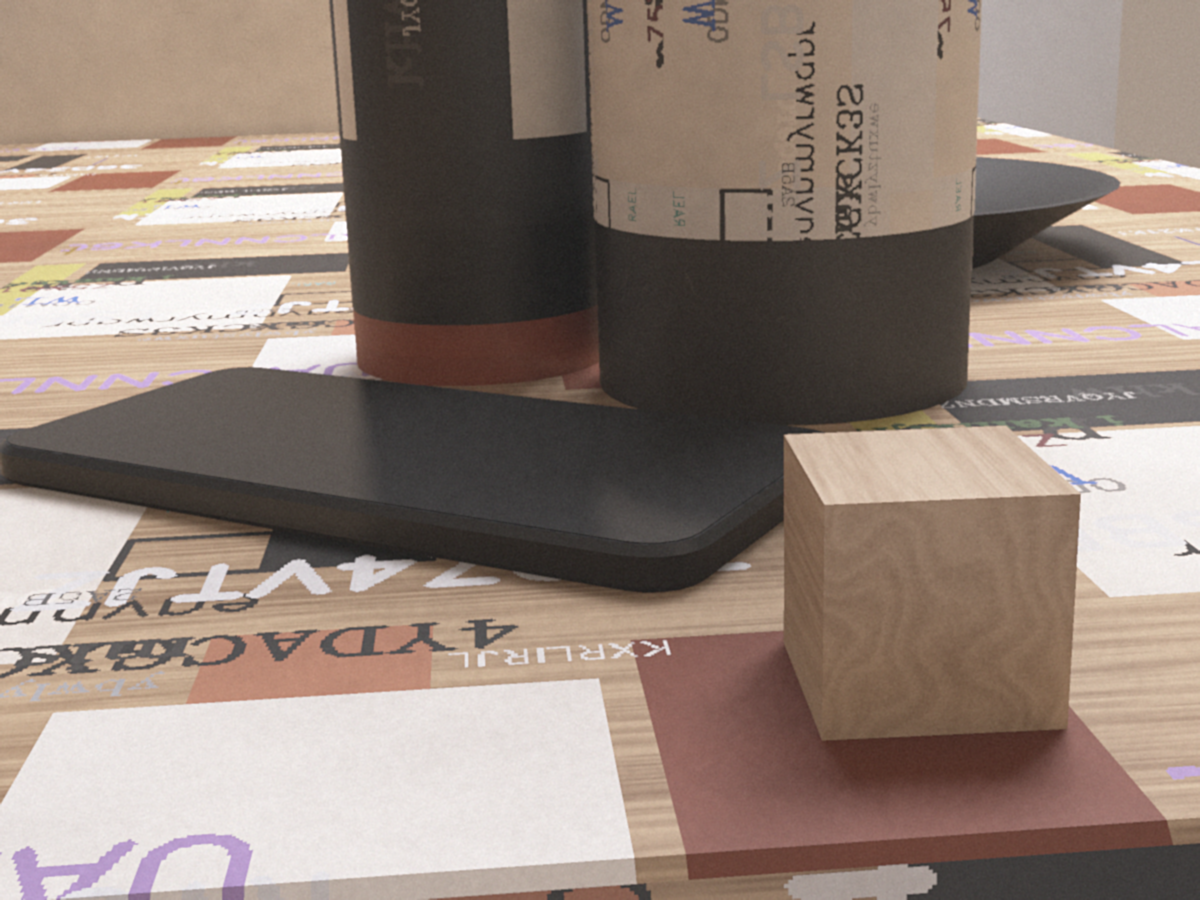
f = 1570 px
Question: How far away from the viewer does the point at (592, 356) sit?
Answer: I'd estimate 397 mm.

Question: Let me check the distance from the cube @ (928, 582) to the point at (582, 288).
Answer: Close to 210 mm.

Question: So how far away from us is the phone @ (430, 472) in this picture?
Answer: The phone @ (430, 472) sits about 283 mm away.

